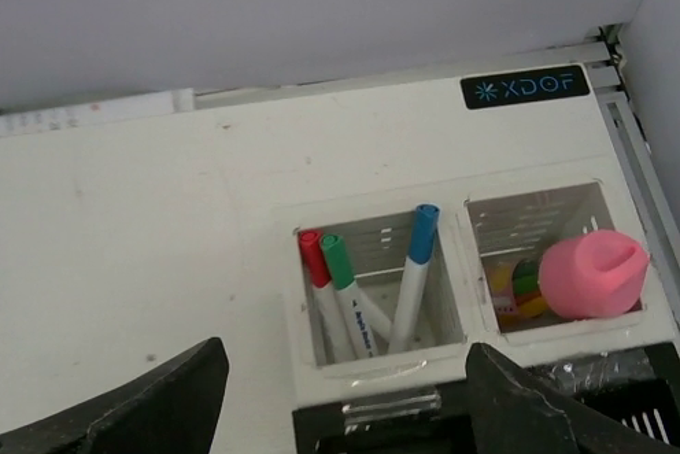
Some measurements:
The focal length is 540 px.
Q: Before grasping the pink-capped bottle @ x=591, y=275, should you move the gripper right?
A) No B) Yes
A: B)
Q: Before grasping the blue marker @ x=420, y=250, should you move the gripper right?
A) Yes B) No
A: A)
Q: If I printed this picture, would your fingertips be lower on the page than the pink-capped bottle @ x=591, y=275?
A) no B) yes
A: B)
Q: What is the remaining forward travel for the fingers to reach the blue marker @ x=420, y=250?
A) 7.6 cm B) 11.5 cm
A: B)
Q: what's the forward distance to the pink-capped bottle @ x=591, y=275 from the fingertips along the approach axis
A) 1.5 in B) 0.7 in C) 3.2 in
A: C)
